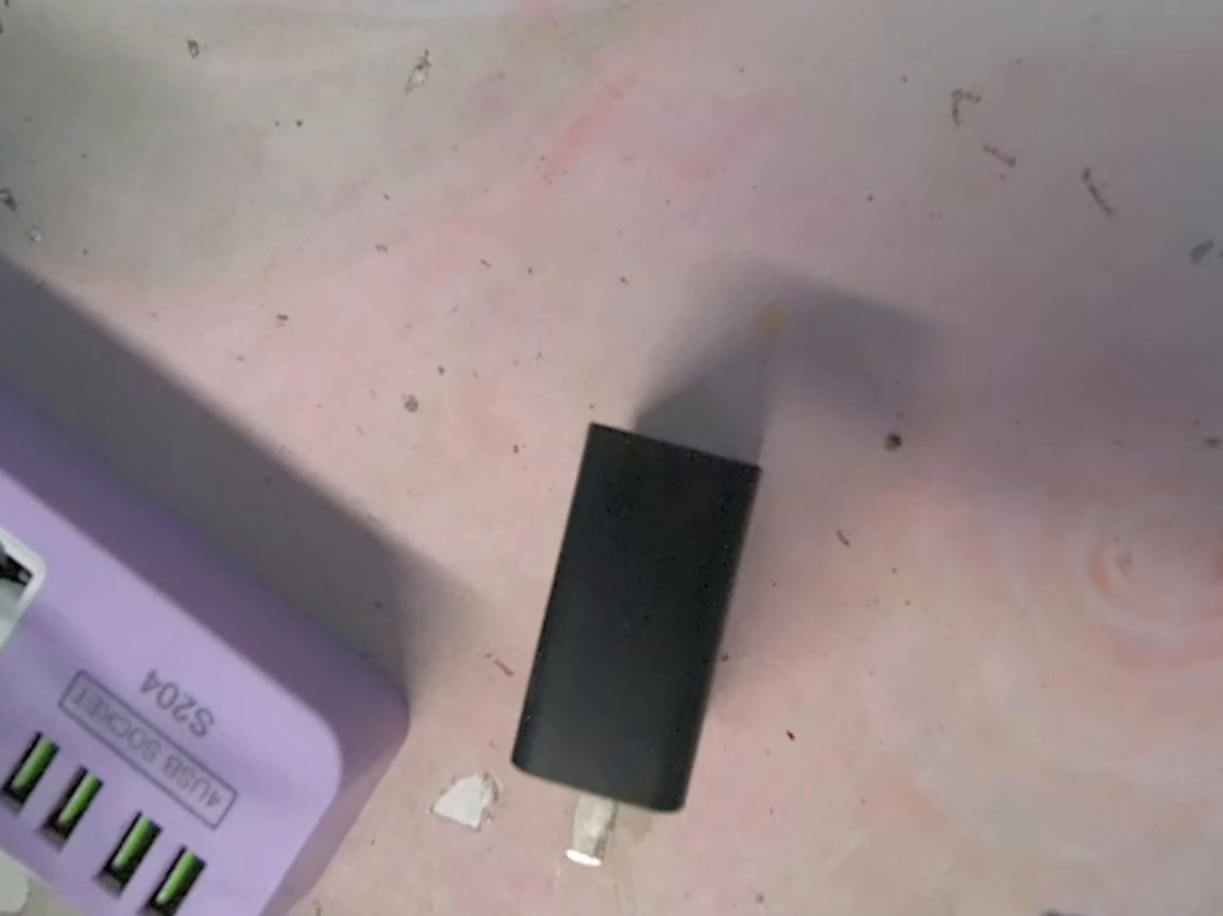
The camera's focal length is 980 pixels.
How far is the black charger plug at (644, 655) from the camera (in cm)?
14.9
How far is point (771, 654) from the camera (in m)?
0.19
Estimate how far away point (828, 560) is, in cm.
19.4
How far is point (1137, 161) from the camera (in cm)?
19.4
